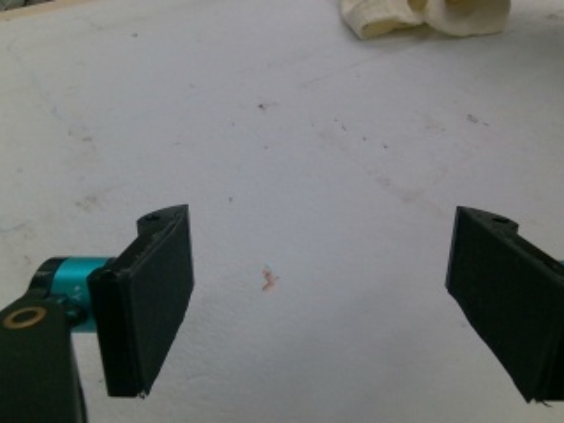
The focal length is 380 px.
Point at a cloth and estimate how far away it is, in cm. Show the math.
Location: (381, 22)
Edge pixels: (344, 19), (506, 19)
Size in pixels = 506 − 344 = 162 px
Physical size ≈ 15.0 cm
Distance = focal length × physical size ÷ size in pixels = 380 × 15.0 ÷ 162 = 35.2 cm
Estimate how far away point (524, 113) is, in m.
0.271
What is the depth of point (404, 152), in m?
0.239
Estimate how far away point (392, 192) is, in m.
0.216
